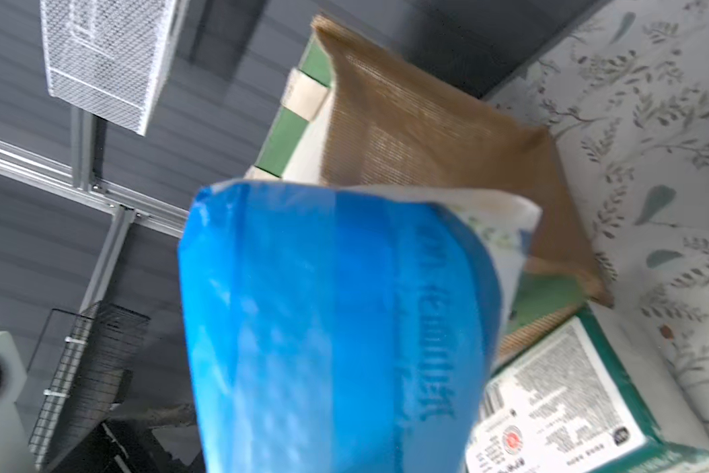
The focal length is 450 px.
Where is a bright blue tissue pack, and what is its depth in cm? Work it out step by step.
Location: (346, 305)
Endpoints: (199, 424), (472, 424)
Span in pixels = 472 − 199 = 273 px
Actual span ≈ 3.9 cm
Depth = focal length × actual span ÷ span in pixels = 450 × 3.9 ÷ 273 = 6.4 cm
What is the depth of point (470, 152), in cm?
37.9
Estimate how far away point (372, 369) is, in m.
0.062
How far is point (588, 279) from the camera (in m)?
0.327
